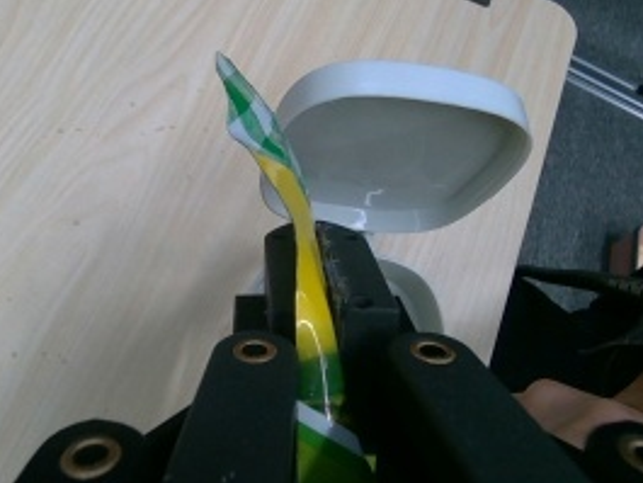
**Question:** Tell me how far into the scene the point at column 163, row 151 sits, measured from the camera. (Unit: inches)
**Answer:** 12.0 in

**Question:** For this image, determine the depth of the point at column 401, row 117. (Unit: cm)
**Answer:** 15.0 cm

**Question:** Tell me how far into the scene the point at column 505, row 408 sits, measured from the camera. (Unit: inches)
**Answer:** 2.5 in

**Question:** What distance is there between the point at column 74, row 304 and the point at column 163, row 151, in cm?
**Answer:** 10.2 cm

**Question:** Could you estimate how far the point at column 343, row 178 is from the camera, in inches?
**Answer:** 7.2 in

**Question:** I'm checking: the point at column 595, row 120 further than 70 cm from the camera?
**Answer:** yes

